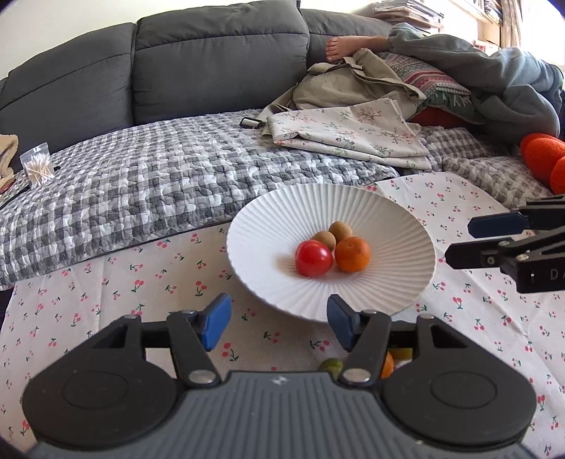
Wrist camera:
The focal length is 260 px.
Question: Quick one: depth of point (321, 93)? I need it in centimeters.
Answer: 61.5 centimetres

Question: depth from camera for point (106, 44)
I need it in centimeters.
Answer: 54.4 centimetres

Question: How far is it from point (312, 391) over to point (380, 355)? I need it in centimeters.
Answer: 2.7 centimetres

Question: Is point (370, 73) nearer the camera than point (54, 268), or is it the reverse?
Answer: Point (54, 268)

Question: When you look at this picture and think about how far things are from the camera, which would you say is nearer, point (429, 98) or point (312, 391)?
Answer: Point (312, 391)

Question: Less than 9 centimetres from the camera: is that where point (380, 355) is?
Answer: Yes

Question: Give me the direct distance from point (321, 93) to point (54, 268). I need it in centimeters.
Answer: 69.7 centimetres

Question: Distance from point (106, 44) to point (429, 98)? I need it in centimeters.
Answer: 99.4 centimetres

